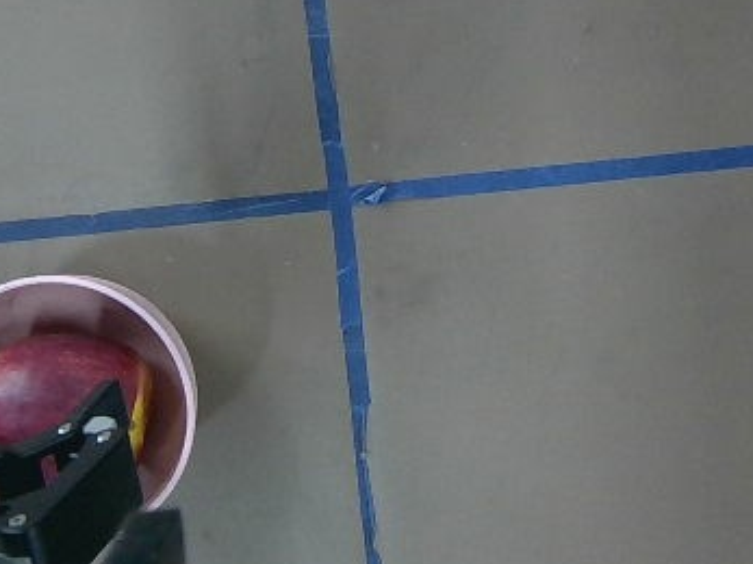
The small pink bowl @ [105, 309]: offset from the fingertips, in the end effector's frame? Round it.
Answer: left by 15cm; down by 4cm; forward by 29cm
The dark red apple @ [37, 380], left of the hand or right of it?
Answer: left
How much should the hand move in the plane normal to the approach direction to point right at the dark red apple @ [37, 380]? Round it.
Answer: left by 17cm; down by 6cm
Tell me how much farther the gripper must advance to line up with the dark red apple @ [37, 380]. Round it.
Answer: 26cm
